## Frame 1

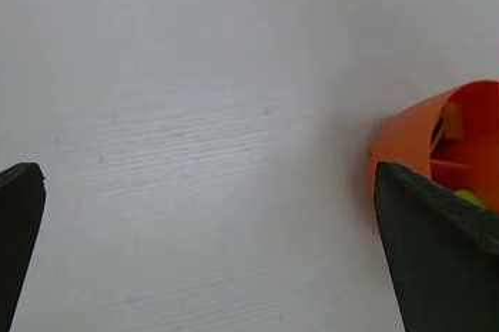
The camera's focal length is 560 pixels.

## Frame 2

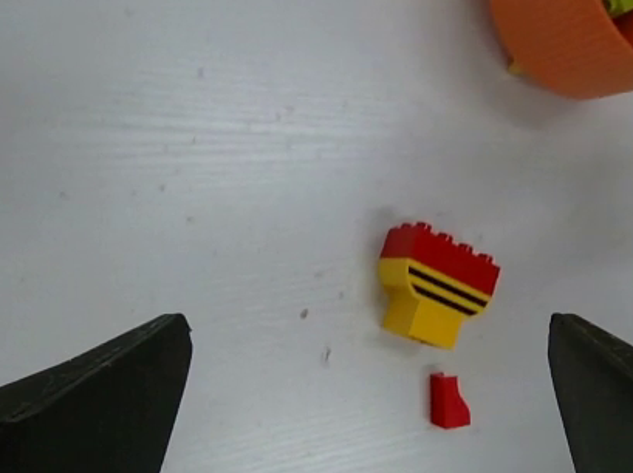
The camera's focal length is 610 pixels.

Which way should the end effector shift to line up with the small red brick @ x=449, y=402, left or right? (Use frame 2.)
right

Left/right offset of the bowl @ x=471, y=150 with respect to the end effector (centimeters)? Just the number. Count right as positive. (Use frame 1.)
19.2

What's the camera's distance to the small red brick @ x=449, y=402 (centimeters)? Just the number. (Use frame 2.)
36.7

